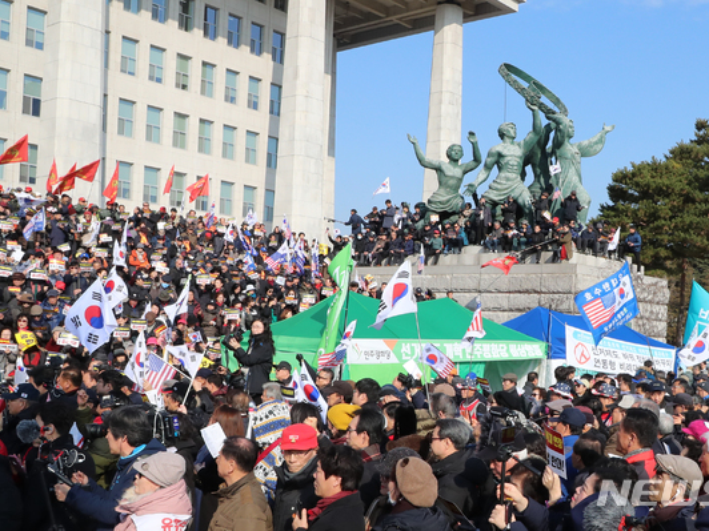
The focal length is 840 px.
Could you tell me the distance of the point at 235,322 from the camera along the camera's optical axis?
17300 millimetres

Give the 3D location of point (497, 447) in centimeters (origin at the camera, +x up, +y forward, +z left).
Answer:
(-114, 522, -89)

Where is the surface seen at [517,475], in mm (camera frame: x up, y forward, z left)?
(-1138, 4531, -883)

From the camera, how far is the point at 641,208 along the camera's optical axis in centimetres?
4223

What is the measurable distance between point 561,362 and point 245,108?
3077 cm

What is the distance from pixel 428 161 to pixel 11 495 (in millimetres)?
25669

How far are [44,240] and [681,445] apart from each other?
1582 cm

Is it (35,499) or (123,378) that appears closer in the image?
(35,499)

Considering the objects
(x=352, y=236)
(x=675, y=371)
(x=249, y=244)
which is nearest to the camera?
(x=675, y=371)

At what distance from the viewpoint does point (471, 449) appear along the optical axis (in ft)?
17.6

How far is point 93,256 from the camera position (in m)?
18.3

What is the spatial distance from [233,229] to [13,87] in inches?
585

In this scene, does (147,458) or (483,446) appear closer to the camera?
(147,458)

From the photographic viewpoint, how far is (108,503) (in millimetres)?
4219

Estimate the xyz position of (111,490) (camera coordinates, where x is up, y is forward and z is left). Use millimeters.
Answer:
(-1172, 4400, 1265)

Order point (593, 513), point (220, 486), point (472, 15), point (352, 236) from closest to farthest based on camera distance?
1. point (593, 513)
2. point (220, 486)
3. point (352, 236)
4. point (472, 15)

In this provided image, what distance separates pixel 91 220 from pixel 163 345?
10.1 meters

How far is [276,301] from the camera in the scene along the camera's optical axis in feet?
64.4

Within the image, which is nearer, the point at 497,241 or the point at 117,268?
the point at 117,268

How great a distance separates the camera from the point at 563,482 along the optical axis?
5.13 metres

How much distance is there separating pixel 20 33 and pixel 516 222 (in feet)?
72.5

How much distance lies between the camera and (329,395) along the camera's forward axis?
7549 mm

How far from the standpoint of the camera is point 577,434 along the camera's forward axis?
6.02m
